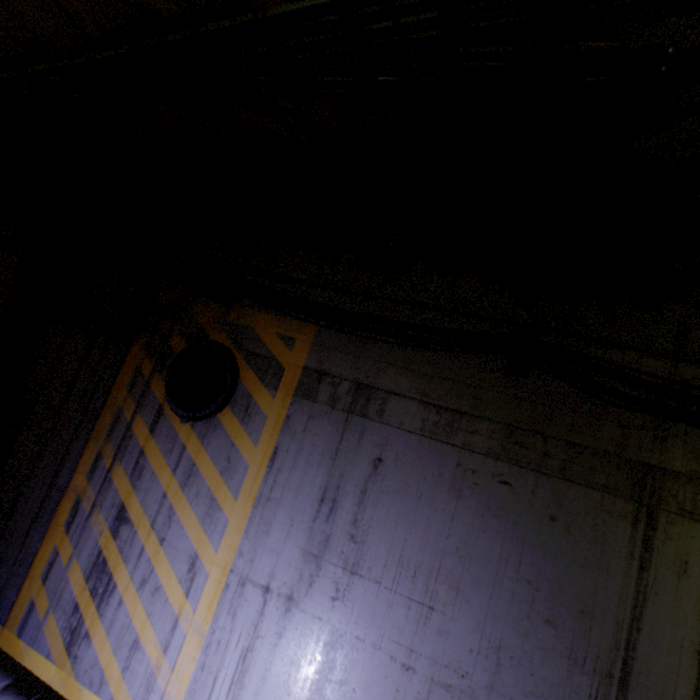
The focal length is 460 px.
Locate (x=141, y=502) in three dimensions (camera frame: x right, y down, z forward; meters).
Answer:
(-2.02, 1.48, 4.46)

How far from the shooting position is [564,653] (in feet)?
10.5

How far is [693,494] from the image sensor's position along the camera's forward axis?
3255 millimetres

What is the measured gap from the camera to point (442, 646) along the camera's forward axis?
3.42 m

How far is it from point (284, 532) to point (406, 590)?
110cm

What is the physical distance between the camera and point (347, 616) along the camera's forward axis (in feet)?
12.0

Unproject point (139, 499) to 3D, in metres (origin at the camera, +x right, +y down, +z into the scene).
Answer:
(-2.04, 1.46, 4.48)

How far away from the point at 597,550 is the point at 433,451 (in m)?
1.30

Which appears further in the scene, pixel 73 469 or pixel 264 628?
pixel 73 469

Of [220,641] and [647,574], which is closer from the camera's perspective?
[647,574]

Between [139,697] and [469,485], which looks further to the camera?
[139,697]

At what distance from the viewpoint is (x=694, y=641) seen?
3.03m

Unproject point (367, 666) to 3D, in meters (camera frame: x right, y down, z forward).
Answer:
(0.13, 2.36, 3.51)

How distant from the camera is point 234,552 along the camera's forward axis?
13.3 ft

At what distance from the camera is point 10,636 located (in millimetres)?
4434

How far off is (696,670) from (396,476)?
2.20m

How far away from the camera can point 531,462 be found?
360 cm

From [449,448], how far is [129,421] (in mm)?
3268

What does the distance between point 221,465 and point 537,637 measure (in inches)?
113

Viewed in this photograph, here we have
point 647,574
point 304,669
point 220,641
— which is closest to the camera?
point 647,574

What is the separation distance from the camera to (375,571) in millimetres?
3690

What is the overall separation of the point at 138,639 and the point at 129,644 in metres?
0.10

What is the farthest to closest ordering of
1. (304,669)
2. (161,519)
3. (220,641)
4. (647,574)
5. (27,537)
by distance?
(27,537) → (161,519) → (220,641) → (304,669) → (647,574)
